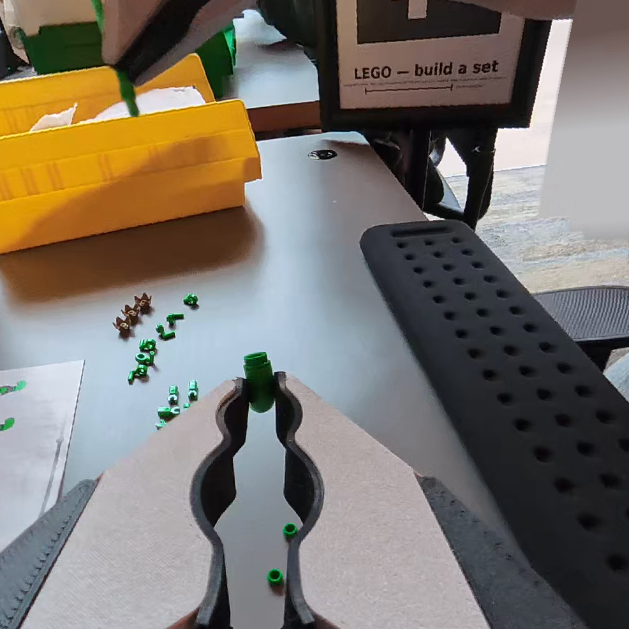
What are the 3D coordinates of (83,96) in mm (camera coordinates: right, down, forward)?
(-274, -242, 647)

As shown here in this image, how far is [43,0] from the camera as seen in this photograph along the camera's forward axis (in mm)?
754

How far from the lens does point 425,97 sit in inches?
27.20

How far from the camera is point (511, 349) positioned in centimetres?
34.8

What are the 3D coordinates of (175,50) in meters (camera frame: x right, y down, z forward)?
(-0.043, -0.075, 0.172)

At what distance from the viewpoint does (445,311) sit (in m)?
0.380

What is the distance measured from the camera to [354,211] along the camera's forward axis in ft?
1.872

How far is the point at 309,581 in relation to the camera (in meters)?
0.069

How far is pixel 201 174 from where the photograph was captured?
1.787 ft

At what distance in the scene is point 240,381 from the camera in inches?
5.03

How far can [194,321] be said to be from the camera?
0.413 m

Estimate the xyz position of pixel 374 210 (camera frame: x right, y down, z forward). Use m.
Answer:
(0.056, -0.096, 0.569)
